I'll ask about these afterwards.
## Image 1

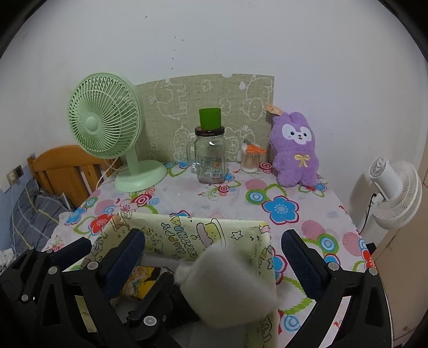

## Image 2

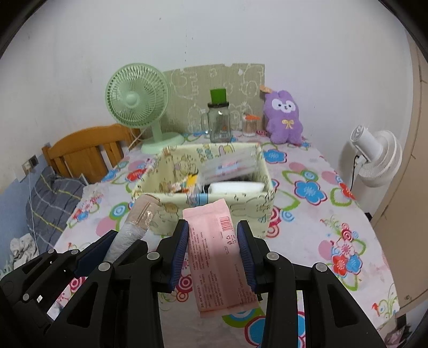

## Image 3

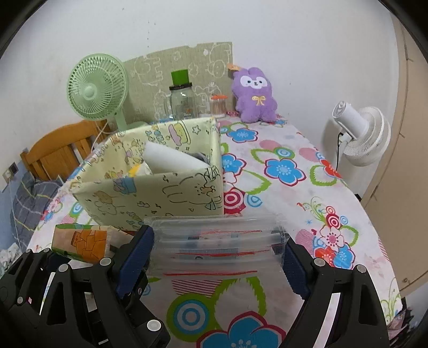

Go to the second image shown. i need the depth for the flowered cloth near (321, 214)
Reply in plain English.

The estimated depth of the flowered cloth near (321, 214) from the camera is 26.4 centimeters.

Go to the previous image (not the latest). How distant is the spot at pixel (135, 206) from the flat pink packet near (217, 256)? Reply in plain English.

The flat pink packet near (217, 256) and the spot at pixel (135, 206) sit about 8.3 centimeters from each other.

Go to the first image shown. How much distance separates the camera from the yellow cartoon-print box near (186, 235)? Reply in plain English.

The camera sees the yellow cartoon-print box near (186, 235) at a depth of 19.2 centimeters.

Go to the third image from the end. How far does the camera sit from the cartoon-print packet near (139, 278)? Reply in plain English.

The distance between the lens and the cartoon-print packet near (139, 278) is 15.9 centimeters.

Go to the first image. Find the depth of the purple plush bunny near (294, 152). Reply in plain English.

Along the camera's viewing axis, the purple plush bunny near (294, 152) is 37.2 centimeters out.

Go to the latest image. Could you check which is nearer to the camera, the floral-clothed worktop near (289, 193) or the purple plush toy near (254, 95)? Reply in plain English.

Comparing the floral-clothed worktop near (289, 193) with the purple plush toy near (254, 95), the nearer to the camera is the floral-clothed worktop.

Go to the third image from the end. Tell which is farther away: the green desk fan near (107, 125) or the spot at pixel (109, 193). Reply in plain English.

Given the green desk fan near (107, 125) and the spot at pixel (109, 193), the farther one from the lens is the spot at pixel (109, 193).

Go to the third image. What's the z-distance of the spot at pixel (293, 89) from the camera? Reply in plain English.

Seen from the camera, the spot at pixel (293, 89) lies at a depth of 52.4 centimeters.

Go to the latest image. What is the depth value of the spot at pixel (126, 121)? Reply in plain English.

The depth at the spot at pixel (126, 121) is 59.3 centimeters.

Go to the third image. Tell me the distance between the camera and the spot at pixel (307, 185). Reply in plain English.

From the look of it, the spot at pixel (307, 185) is 24.9 centimeters from the camera.

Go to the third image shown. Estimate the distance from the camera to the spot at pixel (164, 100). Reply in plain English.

The spot at pixel (164, 100) sits 55.7 centimeters from the camera.

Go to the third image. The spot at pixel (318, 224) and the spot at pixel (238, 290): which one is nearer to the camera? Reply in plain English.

When the spot at pixel (318, 224) and the spot at pixel (238, 290) are compared by distance to the camera, the closer is the spot at pixel (238, 290).

